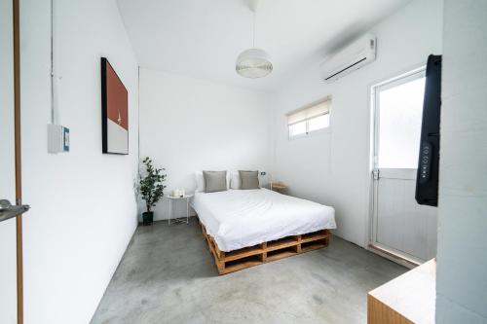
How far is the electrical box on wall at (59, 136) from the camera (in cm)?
83.8
